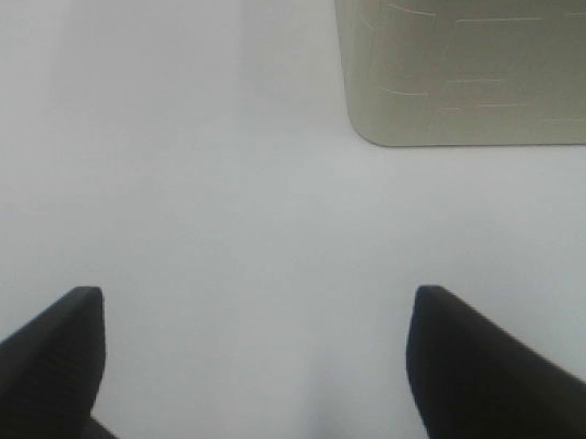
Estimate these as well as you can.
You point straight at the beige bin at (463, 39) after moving 12 cm right and 4 cm up.
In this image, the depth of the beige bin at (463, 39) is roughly 31 cm.
